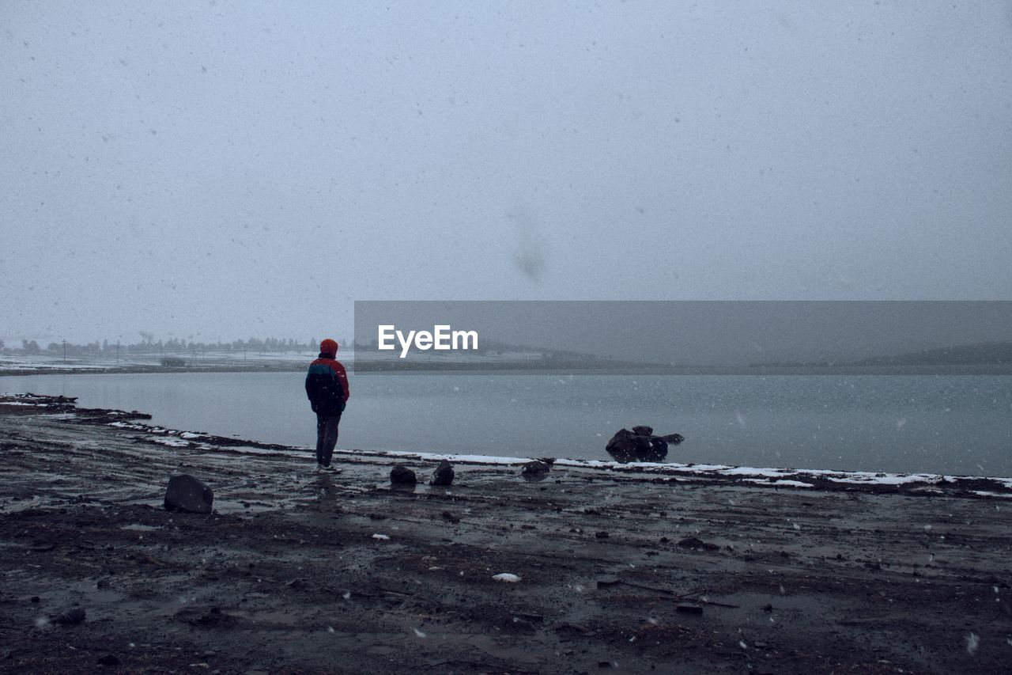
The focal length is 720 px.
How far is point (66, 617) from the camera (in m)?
5.129
